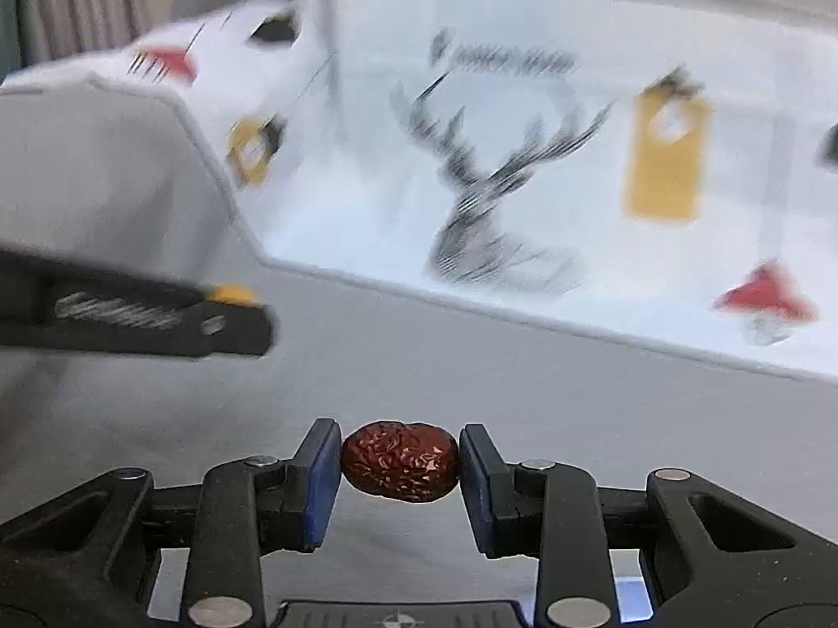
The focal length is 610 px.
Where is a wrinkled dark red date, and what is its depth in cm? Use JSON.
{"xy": [400, 459], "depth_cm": 13.4}
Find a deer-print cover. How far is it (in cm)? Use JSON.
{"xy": [568, 171], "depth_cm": 50.5}
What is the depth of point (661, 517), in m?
0.081
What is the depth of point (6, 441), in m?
0.326
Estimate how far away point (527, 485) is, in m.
0.103
